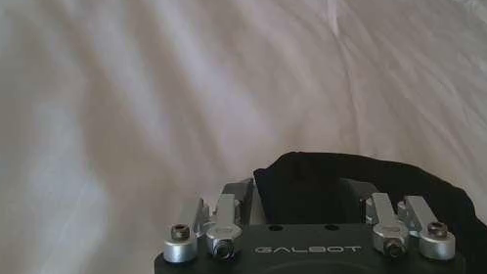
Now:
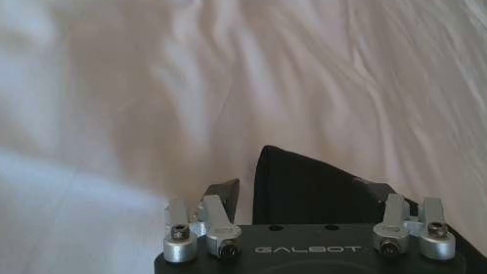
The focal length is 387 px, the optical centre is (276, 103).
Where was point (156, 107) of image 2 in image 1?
out of view
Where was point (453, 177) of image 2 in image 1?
out of view
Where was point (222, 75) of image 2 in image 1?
out of view
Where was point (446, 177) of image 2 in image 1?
out of view
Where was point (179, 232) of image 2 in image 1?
on the gripper
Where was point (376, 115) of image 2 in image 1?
out of view
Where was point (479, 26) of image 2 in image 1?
out of view
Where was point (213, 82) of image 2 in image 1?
out of view
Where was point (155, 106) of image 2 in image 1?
out of view
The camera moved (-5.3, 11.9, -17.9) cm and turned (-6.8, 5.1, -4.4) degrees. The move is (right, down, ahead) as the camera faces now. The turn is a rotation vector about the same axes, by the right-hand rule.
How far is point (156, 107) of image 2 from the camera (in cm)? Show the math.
In image 1: out of view, so can't triangulate
Depth: about 20.7 cm
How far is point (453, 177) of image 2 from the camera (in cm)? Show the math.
In image 1: out of view, so can't triangulate
Depth: about 41.8 cm
